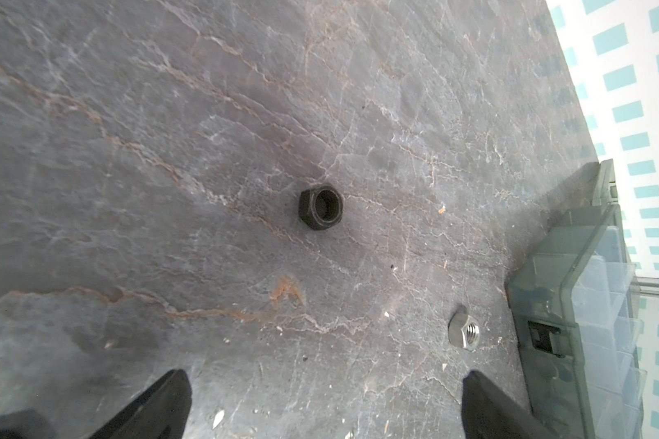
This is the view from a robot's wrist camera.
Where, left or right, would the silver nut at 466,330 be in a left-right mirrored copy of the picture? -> left
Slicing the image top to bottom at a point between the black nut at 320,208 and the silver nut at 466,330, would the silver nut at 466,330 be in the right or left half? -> right
